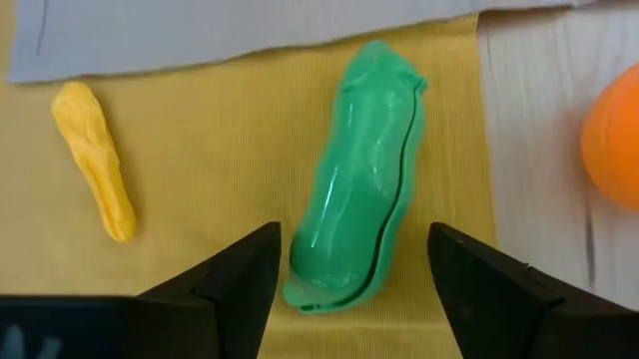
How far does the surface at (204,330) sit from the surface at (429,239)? 6.9 centimetres
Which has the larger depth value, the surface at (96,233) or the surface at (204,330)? the surface at (96,233)
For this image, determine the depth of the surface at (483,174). 11.1 centimetres
